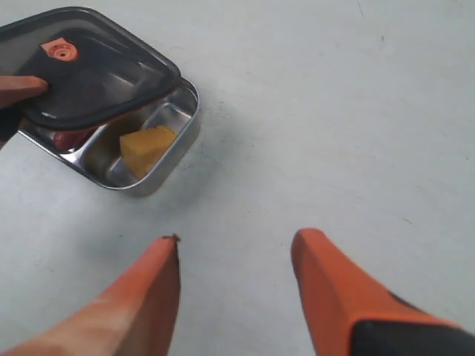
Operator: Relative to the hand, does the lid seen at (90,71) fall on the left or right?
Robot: left
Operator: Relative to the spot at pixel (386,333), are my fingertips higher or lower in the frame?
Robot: higher
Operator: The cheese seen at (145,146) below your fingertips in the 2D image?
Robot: no
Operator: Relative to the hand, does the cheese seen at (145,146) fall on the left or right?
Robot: left
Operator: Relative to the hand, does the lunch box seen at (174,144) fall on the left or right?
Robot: left
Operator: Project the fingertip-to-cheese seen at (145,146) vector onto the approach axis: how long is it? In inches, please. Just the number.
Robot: 11.4
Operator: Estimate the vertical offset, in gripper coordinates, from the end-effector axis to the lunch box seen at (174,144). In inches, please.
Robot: down: 1.6
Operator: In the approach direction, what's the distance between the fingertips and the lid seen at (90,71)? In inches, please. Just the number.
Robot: 8.2
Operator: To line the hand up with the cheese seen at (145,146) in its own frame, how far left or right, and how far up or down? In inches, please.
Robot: left: 3.9, down: 2.0
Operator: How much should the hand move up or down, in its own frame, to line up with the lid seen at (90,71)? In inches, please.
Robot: up: 1.5
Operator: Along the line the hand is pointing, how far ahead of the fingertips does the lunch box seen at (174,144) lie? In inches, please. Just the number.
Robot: 10.3
